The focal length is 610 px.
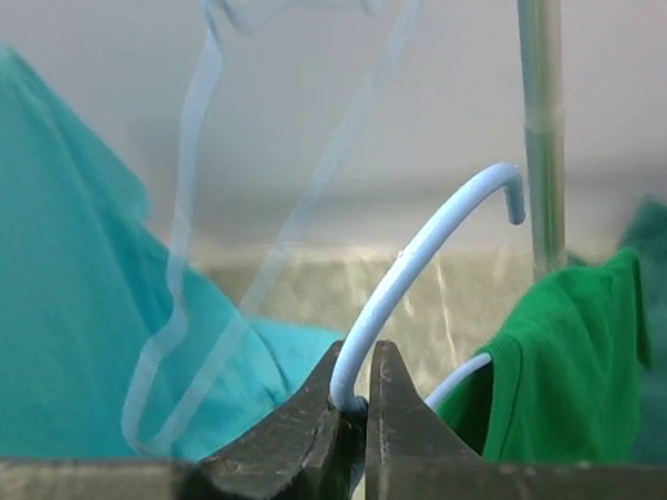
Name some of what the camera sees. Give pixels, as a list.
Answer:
- light-blue wire hanger [422,252]

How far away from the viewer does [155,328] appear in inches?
29.05

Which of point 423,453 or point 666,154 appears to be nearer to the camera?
point 423,453

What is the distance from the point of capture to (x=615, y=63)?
585 millimetres

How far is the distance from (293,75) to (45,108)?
0.820 ft

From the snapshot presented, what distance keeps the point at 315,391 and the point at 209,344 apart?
685 millimetres

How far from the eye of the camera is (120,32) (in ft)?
2.246

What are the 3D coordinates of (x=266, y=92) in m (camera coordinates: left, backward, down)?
(0.075, -0.703, -0.178)

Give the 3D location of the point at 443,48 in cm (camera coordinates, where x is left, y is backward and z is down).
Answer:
(-11.3, -61.6, -20.5)

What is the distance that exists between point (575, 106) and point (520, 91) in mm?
62

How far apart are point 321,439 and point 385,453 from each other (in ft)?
0.035

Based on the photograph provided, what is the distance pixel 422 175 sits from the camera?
0.741 metres

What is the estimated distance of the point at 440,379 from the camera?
0.660 m

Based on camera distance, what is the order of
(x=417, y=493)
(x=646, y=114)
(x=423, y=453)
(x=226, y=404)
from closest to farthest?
1. (x=417, y=493)
2. (x=423, y=453)
3. (x=646, y=114)
4. (x=226, y=404)

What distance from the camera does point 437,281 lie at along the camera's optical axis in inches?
29.98

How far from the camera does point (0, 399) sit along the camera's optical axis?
51.3 cm

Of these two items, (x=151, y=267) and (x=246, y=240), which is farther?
(x=246, y=240)

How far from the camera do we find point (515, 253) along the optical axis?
2.484 feet
